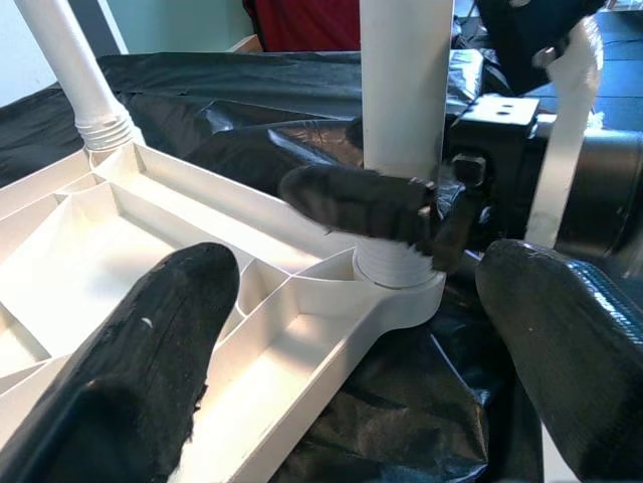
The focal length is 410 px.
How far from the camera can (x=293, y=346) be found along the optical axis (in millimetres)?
206

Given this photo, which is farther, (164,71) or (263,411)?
(164,71)

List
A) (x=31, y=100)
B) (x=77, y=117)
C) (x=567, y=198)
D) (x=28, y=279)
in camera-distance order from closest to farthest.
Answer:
(x=567, y=198) < (x=28, y=279) < (x=77, y=117) < (x=31, y=100)

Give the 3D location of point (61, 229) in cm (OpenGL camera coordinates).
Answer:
(-19.5, 0.9, -30.1)

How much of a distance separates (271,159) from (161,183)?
3.66 inches

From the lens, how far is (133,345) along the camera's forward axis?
0.061m

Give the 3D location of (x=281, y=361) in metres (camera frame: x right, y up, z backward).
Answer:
(-0.022, -0.058, -0.201)

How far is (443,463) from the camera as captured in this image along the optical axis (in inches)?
6.74

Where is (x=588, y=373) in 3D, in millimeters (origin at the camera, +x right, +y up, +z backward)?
(41, -21, -65)

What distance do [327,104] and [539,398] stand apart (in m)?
0.425

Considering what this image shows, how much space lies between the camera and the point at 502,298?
9.1 cm

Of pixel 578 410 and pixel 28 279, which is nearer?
pixel 578 410

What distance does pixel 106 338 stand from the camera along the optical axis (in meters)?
0.061

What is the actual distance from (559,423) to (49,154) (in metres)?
0.496

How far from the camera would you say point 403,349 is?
208 mm

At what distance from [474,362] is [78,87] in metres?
0.360

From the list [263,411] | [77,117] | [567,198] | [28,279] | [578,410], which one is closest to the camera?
[578,410]

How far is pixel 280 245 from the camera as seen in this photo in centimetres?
27.2

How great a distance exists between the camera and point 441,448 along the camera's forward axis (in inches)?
6.88

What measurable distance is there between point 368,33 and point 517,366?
0.130 meters

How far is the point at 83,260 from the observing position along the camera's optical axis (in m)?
0.285

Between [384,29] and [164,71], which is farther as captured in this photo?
[164,71]

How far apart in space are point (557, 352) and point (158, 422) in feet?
0.221
